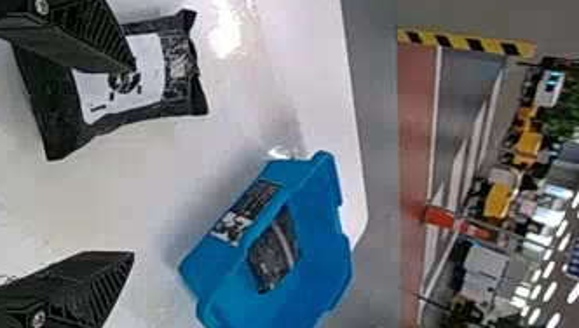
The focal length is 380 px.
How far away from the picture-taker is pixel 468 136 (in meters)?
6.01

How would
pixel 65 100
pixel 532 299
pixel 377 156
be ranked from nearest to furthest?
pixel 65 100 < pixel 377 156 < pixel 532 299

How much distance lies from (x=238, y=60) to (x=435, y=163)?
473.8cm

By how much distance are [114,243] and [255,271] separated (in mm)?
217

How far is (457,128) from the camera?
518.4 centimetres

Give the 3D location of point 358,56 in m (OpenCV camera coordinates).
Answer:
(0.404, -0.638, 2.264)

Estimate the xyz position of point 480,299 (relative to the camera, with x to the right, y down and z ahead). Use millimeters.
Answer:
(4099, 2918, 8365)

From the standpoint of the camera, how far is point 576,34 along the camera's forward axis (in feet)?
6.57

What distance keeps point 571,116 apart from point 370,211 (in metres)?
8.50

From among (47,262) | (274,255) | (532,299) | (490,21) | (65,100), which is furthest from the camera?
(532,299)

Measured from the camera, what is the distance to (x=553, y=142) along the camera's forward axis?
31.385 feet

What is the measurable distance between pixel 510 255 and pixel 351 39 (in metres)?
8.14

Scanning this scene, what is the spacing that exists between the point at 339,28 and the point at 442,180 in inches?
211.03

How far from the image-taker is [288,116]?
492 mm

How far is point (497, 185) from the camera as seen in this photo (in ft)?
28.11

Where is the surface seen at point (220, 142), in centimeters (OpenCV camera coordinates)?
(-7.5, -2.4, 40.3)

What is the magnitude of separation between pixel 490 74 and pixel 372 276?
147.02 inches

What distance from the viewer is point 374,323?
15.874ft

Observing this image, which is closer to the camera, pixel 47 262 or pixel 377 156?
pixel 47 262

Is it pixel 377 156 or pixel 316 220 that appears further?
pixel 377 156

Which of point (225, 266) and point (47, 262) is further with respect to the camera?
point (225, 266)

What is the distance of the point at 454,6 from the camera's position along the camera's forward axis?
2.23 metres

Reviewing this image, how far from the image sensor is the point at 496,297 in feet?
27.24
